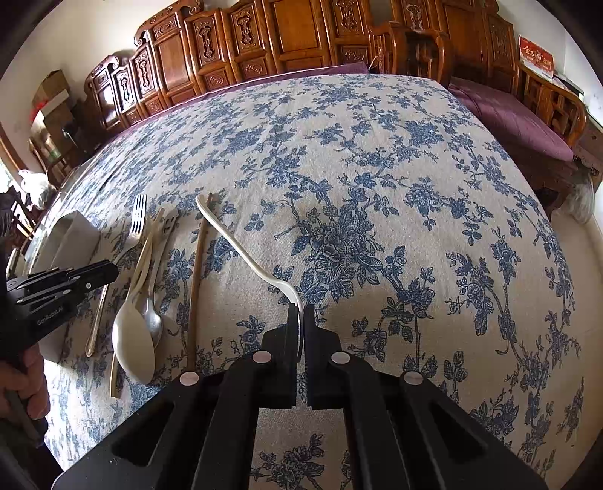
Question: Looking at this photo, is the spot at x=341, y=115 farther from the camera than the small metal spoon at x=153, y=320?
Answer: Yes.

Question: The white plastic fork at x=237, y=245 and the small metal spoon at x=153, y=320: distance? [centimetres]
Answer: 9.4

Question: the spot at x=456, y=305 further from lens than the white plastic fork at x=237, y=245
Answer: No.

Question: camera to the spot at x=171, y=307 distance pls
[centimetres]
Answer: 16.0

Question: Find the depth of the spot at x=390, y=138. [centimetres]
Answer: 22.5

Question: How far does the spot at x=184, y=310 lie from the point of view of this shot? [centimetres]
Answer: 15.7

